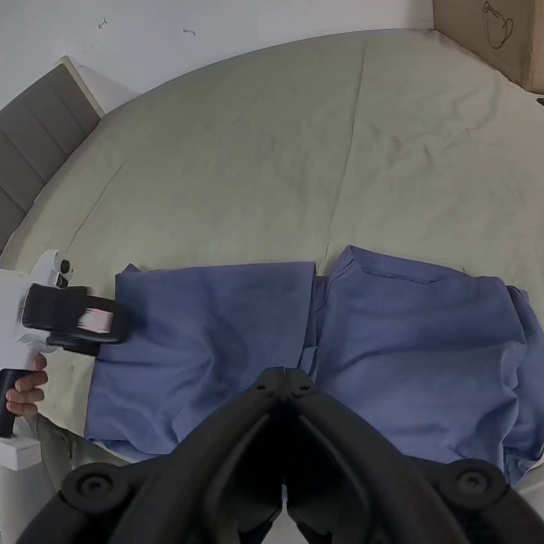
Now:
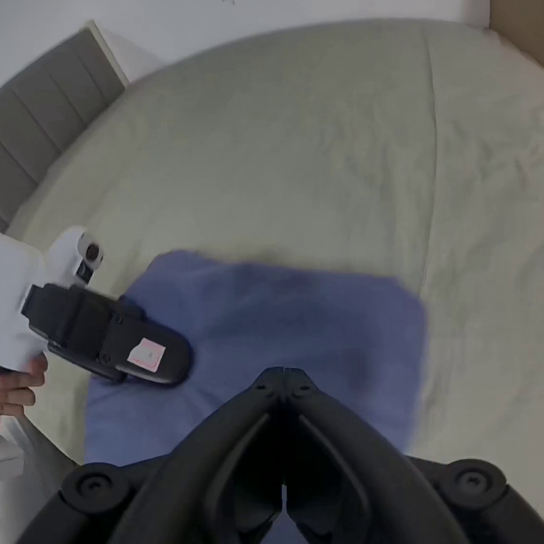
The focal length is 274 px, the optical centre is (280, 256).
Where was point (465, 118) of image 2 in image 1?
[383, 118]
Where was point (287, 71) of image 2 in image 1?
[237, 95]
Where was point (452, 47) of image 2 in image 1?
[389, 53]
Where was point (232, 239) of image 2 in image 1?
[183, 241]
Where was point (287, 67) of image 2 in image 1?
[237, 92]
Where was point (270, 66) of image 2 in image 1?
[224, 92]
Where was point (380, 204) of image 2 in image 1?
[295, 201]
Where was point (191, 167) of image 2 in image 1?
[155, 188]
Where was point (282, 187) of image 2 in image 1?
[221, 197]
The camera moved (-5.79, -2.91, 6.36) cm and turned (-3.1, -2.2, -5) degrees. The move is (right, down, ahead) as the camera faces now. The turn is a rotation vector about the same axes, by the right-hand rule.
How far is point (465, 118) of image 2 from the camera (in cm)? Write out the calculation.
In image 1: (383, 118)
Lens distortion: too large to triangulate
Depth by eye ≈ 28.2 cm
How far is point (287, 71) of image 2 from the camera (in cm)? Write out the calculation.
In image 1: (237, 95)
Lens distortion: too large to triangulate
Depth by eye ≈ 47.6 cm
